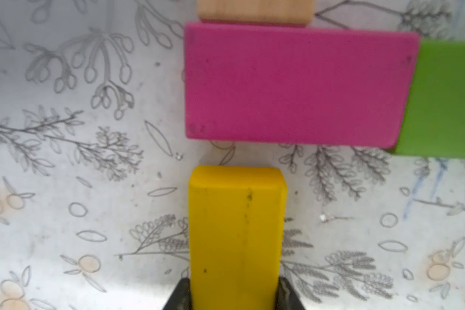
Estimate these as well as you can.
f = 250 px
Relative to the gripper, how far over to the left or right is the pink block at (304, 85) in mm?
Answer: right 18 millimeters
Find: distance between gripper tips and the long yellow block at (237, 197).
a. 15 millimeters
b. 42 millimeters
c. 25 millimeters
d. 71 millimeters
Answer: b. 42 millimeters
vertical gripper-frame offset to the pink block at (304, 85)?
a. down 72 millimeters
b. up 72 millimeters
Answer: b. up 72 millimeters
